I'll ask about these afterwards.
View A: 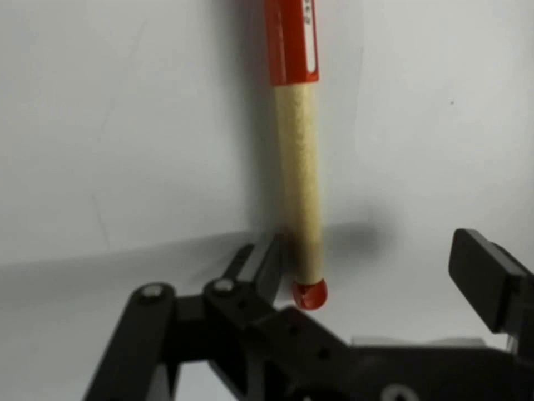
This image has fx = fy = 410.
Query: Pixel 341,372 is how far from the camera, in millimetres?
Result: 79 millimetres
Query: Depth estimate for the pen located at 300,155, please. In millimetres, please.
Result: 139 millimetres
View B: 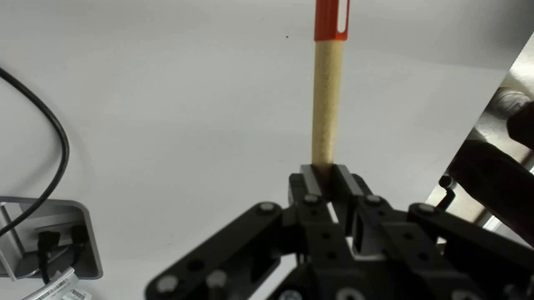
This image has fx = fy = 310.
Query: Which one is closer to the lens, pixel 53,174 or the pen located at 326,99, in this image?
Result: the pen located at 326,99
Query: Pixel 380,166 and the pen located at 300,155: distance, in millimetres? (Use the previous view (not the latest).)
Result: 41 millimetres
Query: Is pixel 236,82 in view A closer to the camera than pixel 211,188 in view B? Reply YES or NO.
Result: YES
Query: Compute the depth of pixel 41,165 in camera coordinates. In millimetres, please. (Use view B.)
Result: 311 millimetres
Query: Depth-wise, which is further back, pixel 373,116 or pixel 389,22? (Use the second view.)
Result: pixel 373,116
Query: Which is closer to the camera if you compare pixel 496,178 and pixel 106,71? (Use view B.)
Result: pixel 106,71
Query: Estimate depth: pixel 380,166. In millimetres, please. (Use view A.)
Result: 162 millimetres
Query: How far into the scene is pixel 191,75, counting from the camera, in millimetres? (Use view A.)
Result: 137 millimetres
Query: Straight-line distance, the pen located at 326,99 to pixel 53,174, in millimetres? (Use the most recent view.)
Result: 306 millimetres
